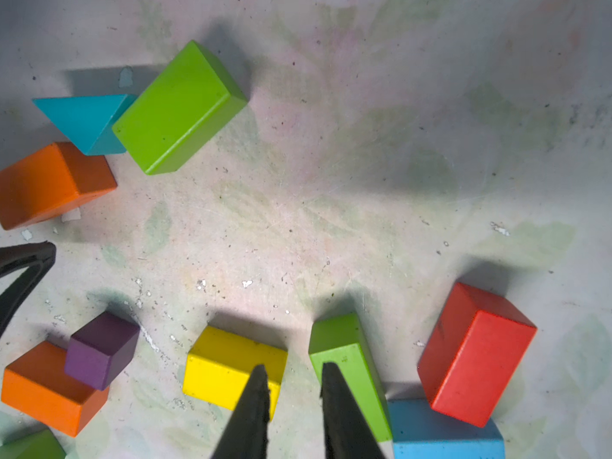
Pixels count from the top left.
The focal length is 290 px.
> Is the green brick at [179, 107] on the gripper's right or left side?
Left
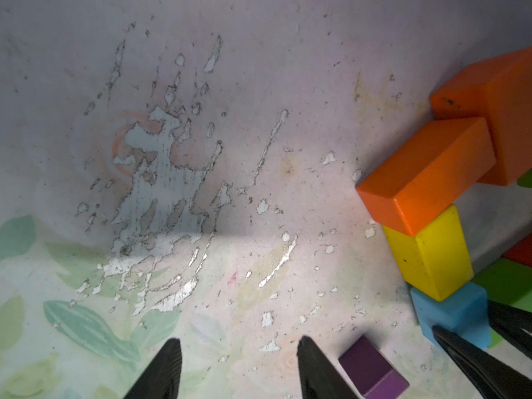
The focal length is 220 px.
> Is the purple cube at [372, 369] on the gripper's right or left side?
Right
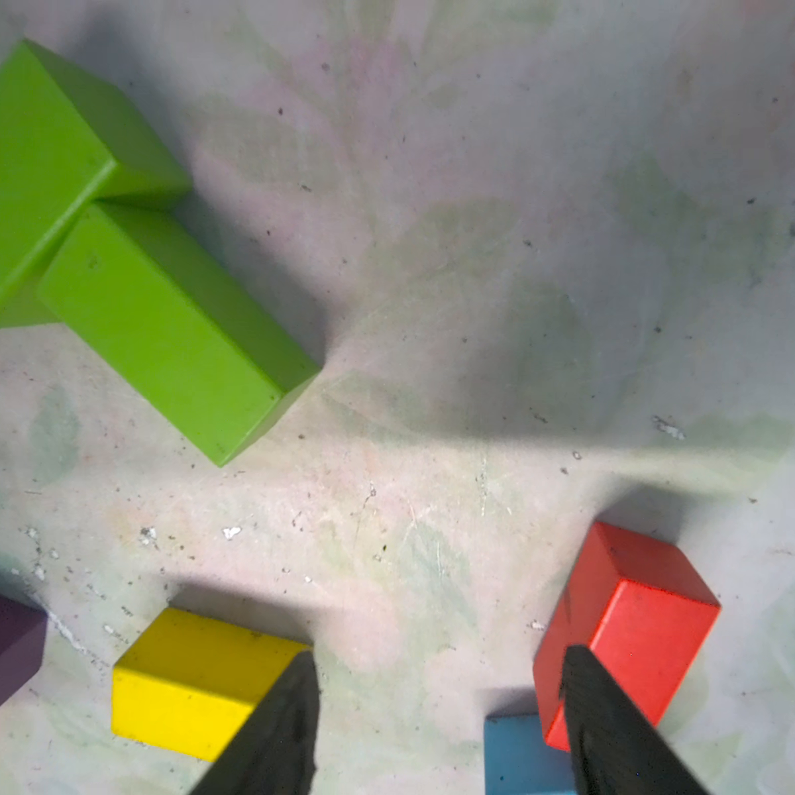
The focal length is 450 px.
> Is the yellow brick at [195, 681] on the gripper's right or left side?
Left
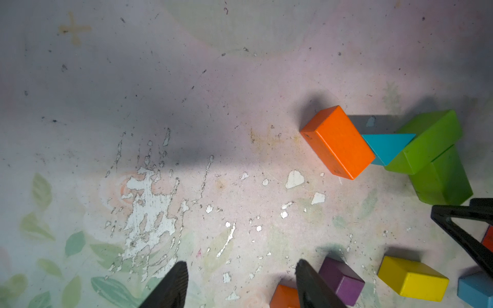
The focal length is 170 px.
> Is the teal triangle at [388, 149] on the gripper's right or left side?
Right
